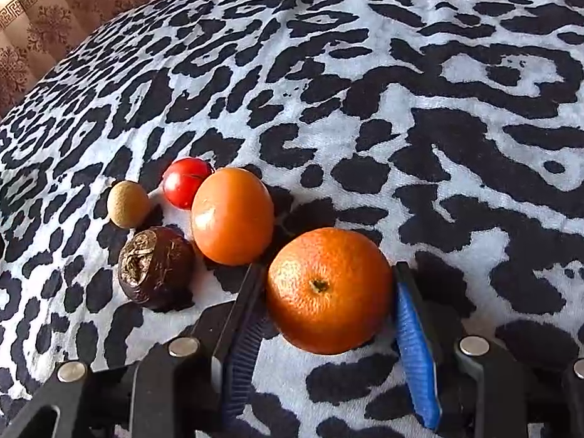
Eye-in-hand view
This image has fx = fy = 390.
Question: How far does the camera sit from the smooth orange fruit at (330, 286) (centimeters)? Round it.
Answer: About 10 centimeters from the camera.

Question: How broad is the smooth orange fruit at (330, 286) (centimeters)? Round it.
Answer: About 4 centimeters.

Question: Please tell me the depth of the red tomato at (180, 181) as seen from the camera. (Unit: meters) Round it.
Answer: 0.18 meters or so.

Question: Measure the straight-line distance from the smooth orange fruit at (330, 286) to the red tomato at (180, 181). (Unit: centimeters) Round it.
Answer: My estimate is 11 centimeters.

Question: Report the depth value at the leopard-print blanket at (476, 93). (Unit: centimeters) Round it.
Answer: Approximately 18 centimeters.

